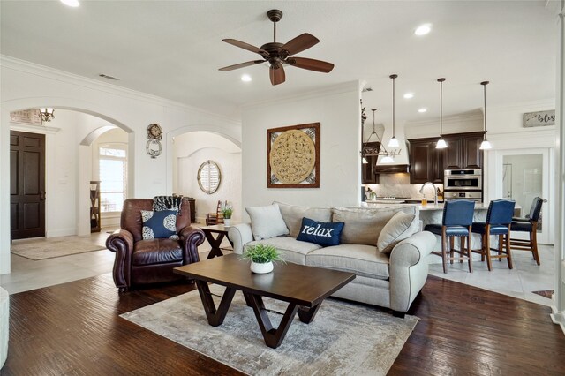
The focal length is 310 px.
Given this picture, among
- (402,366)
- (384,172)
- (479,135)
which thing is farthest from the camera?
(384,172)

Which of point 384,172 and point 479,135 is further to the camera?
point 384,172

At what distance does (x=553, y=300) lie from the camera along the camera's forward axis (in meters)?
2.98

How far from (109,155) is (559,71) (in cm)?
980

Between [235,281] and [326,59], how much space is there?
314cm

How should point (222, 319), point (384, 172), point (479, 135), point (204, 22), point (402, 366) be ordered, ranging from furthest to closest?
point (384, 172) > point (479, 135) > point (204, 22) > point (222, 319) > point (402, 366)

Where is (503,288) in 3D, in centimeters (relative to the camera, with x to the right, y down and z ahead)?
(263, 119, 365)

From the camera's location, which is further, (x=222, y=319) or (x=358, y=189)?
(x=358, y=189)

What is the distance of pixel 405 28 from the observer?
3.27 metres

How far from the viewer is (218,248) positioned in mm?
4988

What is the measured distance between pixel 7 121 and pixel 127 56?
187 cm

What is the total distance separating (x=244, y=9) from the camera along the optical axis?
2.96 metres

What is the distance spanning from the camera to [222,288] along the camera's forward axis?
3.57 m

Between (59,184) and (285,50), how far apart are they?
282 inches

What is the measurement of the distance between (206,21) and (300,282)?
276cm

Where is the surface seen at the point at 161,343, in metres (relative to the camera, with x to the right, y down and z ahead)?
(-0.93, 1.20, 2.36)

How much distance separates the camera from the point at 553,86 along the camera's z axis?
5.12 meters

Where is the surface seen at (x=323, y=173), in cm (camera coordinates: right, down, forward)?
(72, -25, 535)

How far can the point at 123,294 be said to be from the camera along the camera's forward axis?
344cm

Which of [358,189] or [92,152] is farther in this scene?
[92,152]

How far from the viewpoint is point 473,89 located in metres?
5.33

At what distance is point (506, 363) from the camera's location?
212cm

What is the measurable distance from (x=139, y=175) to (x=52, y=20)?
297cm
